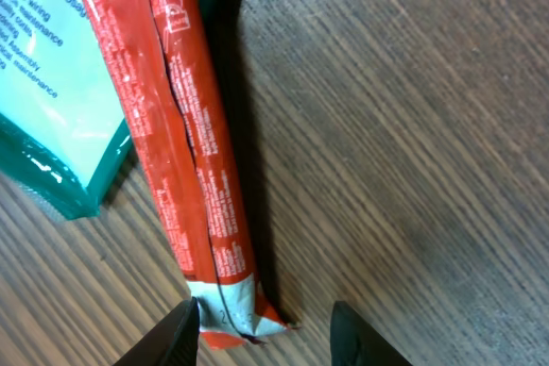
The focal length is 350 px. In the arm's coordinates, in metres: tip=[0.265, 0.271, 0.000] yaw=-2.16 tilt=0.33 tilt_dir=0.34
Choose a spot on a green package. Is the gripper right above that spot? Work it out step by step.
Green package: pixel (23, 100)
Spot straight below the gripper: (267, 308)
Gap right in the picture ≈ -0.077 m
Gap up in the picture ≈ 0.058 m
Picture right, in the arm's axes = (cos(yaw), sin(yaw)) = (cos(-2.16), sin(-2.16)) = (-0.556, -0.831)
Picture up, in the arm's axes = (-sin(yaw), cos(yaw)) = (0.831, -0.556)
Move = gap right × picture right + gap up × picture up = -0.077 × (-0.556, -0.831) + 0.058 × (0.831, -0.556) = (0.091, 0.032) m
Target = tip + move = (0.265, 0.271) + (0.091, 0.032) = (0.356, 0.303) m
Length of the move = √(0.091² + 0.032²) = 0.096 m
Lined up (within 0.02 m)? 0.096 ≥ 0.02, so no
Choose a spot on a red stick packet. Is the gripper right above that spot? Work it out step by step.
Red stick packet: pixel (148, 30)
Spot straight below the gripper: (267, 308)
Gap right in the picture ≈ -0.027 m
Gap up in the picture ≈ 0.073 m
Picture right, in the arm's axes = (cos(yaw), sin(yaw)) = (cos(-2.16), sin(-2.16)) = (-0.556, -0.831)
Picture up, in the arm's axes = (-sin(yaw), cos(yaw)) = (0.831, -0.556)
Move = gap right × picture right + gap up × picture up = -0.027 × (-0.556, -0.831) + 0.073 × (0.831, -0.556) = (0.076, -0.018) m
Target = tip + move = (0.265, 0.271) + (0.076, -0.018) = (0.341, 0.253) m
Length of the move = √(0.076² + (-0.018)²) = 0.078 m
Lined up (within 0.02 m)? 0.078 ≥ 0.02, so no
